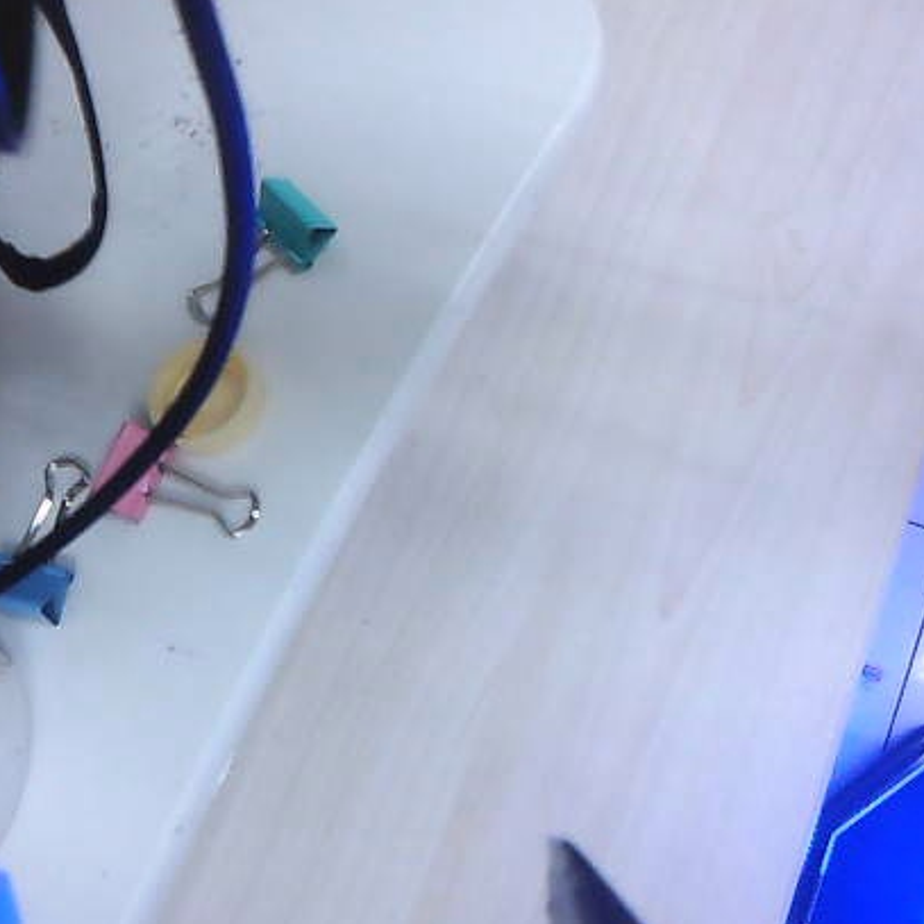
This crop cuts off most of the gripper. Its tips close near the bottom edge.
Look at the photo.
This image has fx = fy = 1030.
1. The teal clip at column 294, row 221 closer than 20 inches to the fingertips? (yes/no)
Yes.
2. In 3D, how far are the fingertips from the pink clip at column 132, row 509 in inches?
8.7
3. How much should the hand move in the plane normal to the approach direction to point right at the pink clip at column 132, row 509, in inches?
left 2.5; down 3.1
